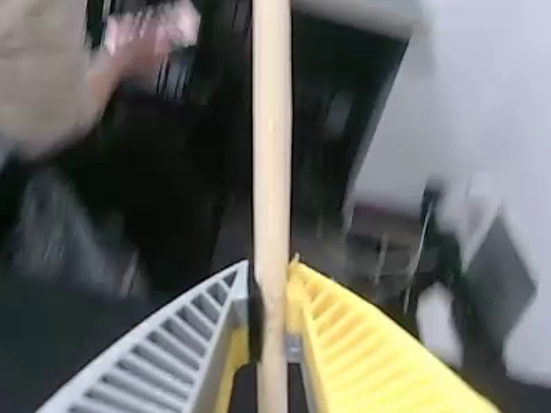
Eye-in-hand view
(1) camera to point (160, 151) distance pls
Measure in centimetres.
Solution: 106.8 cm
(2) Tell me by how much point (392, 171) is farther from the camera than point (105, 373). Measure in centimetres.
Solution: 171.4 cm
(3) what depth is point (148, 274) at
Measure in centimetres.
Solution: 119.3 cm
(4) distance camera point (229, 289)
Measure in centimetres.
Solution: 12.0 cm
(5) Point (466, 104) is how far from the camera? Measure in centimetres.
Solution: 165.9 cm
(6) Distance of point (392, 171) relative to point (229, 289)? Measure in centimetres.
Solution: 172.9 cm
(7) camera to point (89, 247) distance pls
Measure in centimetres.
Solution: 97.2 cm
